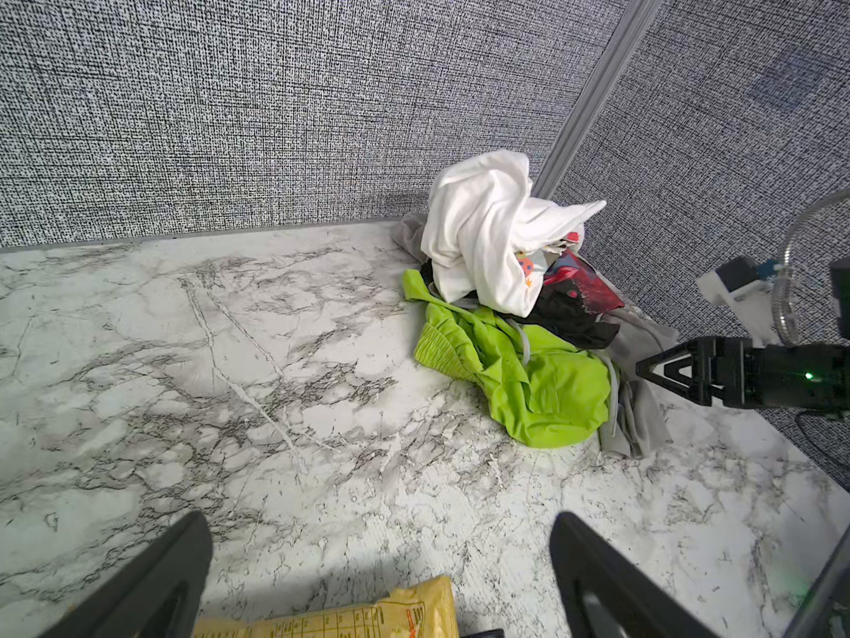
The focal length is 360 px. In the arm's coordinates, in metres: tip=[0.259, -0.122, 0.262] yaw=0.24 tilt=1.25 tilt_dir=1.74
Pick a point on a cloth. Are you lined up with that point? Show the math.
Cloth: pixel (547, 397)
Where the gripper would land if lowered straight down: below the image
Error right in the image ≈ 0.266 m
Error up in the image ≈ 0.217 m
Image right, in the arm's axes = (cos(yaw), sin(yaw)) = (cos(0.24), sin(0.24)) = (0.971, 0.238)
Image up, in the arm's axes = (-sin(yaw), cos(yaw)) = (-0.238, 0.971)
Move = error right · image right + error up · image up = 0.266 · (0.971, 0.238) + 0.217 · (-0.238, 0.971) = (0.207, 0.274) m
Goal = tip + move = (0.259, -0.122) + (0.207, 0.274) = (0.466, 0.152) m
Length of the move = √(0.207² + 0.274²) = 0.343 m
Lined up (within 0.02 m)? 0.343 ≥ 0.02, so no
